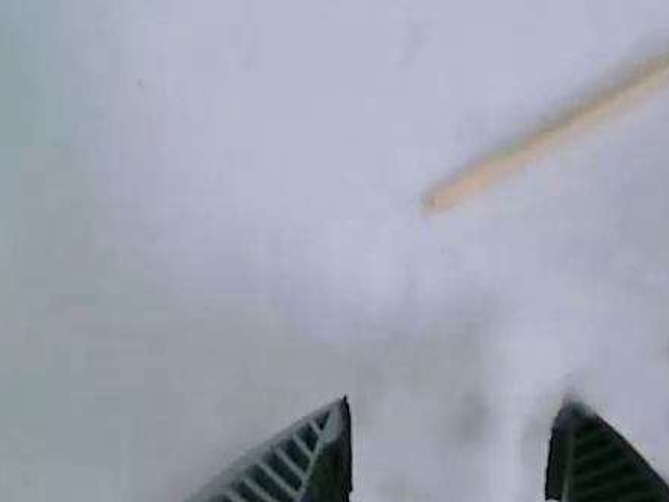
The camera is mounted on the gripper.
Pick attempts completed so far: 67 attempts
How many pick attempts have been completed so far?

67 attempts

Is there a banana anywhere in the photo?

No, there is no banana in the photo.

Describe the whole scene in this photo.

A thin, light tan stick lies on a pale, whitish surface and runs out of view at the right edge. Two dark, ribbed gripper fingers point in from the bottom of the photo. The picture is somewhat blurry, with soft shadows on the surface.

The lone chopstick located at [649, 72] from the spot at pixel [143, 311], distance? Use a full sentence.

The spot at pixel [143, 311] lies at a distance from the lone chopstick located at [649, 72] of about 12.3 cm.

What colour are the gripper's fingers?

The gripper's fingers are dark grey to black.

